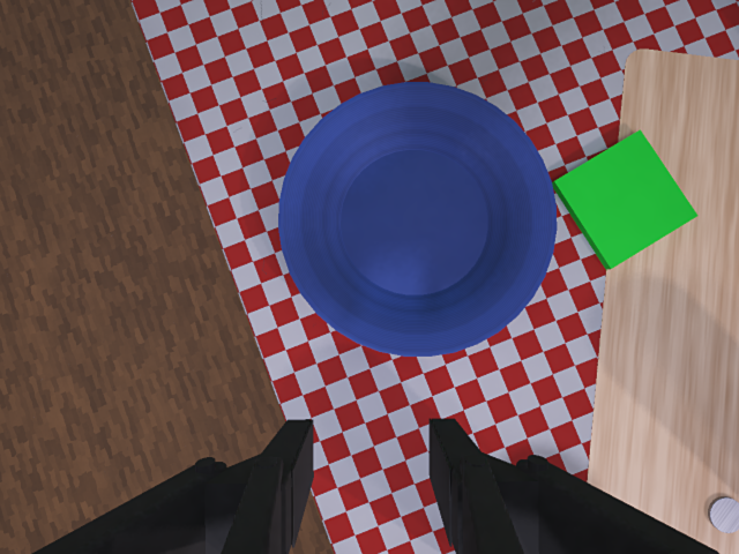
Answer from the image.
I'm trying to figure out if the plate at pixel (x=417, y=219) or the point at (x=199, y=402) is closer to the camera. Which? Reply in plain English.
The plate at pixel (x=417, y=219) is the nearer one.

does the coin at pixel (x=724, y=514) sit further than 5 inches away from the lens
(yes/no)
yes

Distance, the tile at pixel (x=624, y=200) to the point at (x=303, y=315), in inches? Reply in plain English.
It's about 9.0 inches.

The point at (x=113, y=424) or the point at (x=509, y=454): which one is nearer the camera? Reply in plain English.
Closer: the point at (x=509, y=454)

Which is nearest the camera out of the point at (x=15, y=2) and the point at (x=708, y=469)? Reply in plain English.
The point at (x=708, y=469) is closer to the camera.

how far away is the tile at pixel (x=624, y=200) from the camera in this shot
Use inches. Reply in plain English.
Somewhere near 9.3 inches.

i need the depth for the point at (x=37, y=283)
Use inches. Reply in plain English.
It's about 36.5 inches away.

